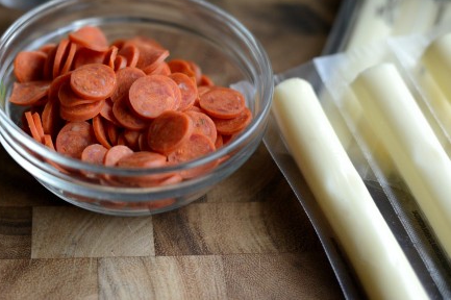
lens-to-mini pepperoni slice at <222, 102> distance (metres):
0.432
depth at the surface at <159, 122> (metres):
0.415
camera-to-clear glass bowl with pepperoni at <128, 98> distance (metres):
0.422
